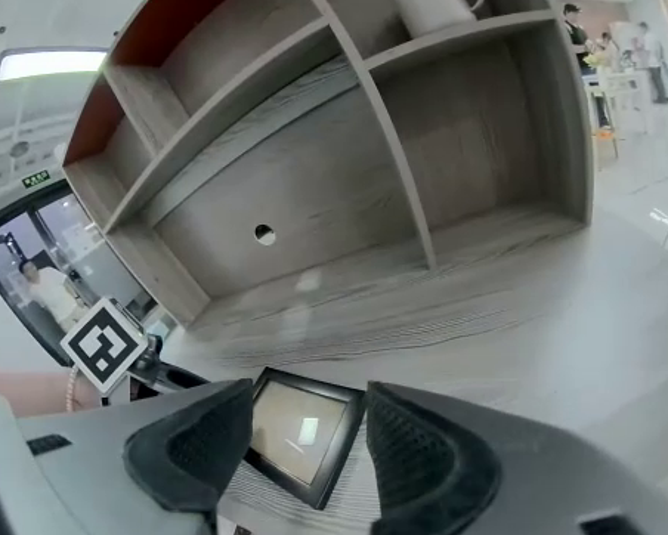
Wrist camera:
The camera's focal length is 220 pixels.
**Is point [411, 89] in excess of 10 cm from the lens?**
Yep

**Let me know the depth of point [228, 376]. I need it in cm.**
~31.6 cm

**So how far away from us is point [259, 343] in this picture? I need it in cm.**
~35.5 cm

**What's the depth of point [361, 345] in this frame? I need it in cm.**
~26.7 cm

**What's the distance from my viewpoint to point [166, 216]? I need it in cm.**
~48.1 cm

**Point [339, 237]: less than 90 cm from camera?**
Yep

